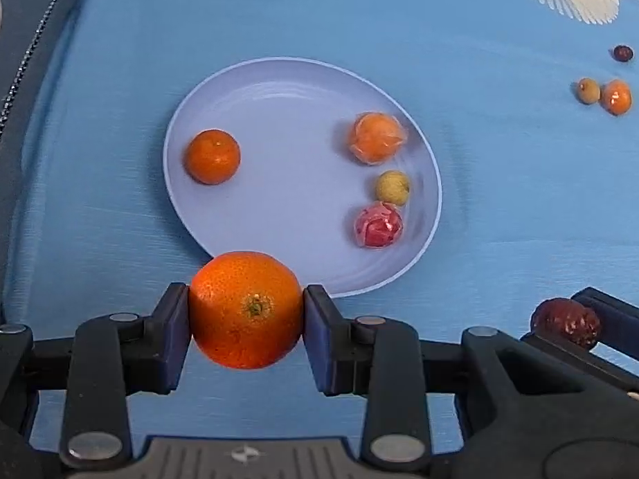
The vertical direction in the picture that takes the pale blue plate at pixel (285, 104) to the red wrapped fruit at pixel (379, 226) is down.
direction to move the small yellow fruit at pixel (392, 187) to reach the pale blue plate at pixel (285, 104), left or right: left
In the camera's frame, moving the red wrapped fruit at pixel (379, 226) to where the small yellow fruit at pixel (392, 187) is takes 1.5 cm right, 2.5 cm up and 1.9 cm forward.
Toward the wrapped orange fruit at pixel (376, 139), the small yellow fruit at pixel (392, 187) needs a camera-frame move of 0.8 cm left, 3.5 cm up and 1.3 cm forward.
